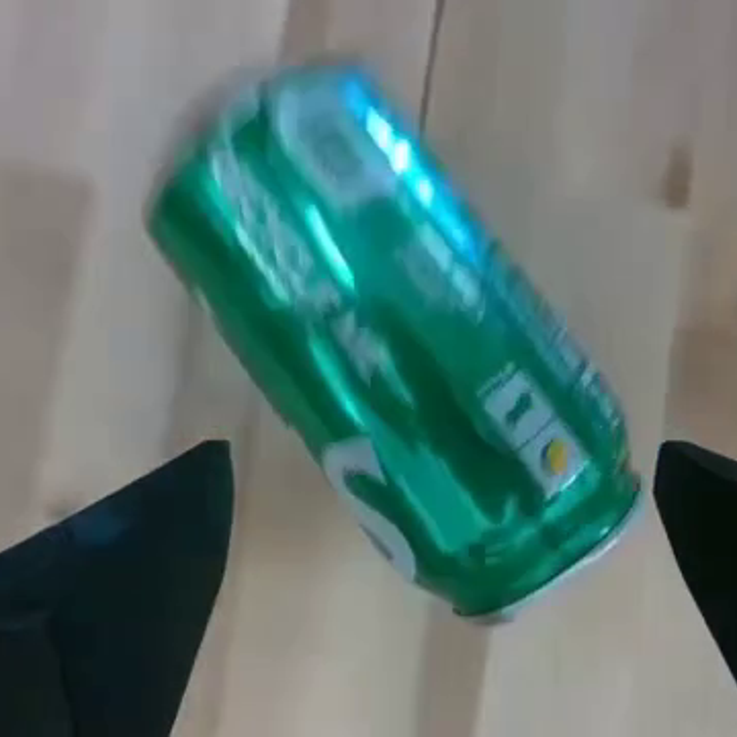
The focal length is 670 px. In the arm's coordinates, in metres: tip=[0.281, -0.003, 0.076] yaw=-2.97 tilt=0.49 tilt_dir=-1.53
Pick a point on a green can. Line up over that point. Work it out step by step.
Green can: pixel (406, 349)
Spot straight below the gripper: (447, 473)
Gap right in the image ≈ -0.008 m
Gap up in the image ≈ 0.025 m
Image right, in the arm's axes = (cos(yaw), sin(yaw)) = (cos(-2.97), sin(-2.97)) = (-0.985, -0.171)
Image up, in the arm's axes = (-sin(yaw), cos(yaw)) = (0.171, -0.985)
Move = gap right × image right + gap up × image up = -0.008 × (-0.985, -0.171) + 0.025 × (0.171, -0.985) = (0.012, -0.023) m
Target = tip + move = (0.281, -0.003) + (0.012, -0.023) = (0.293, -0.026) m
Length of the move = √(0.012² + (-0.023)²) = 0.026 m
Lined up to begin with (within 0.02 m)? 0.026 ≥ 0.02, so no
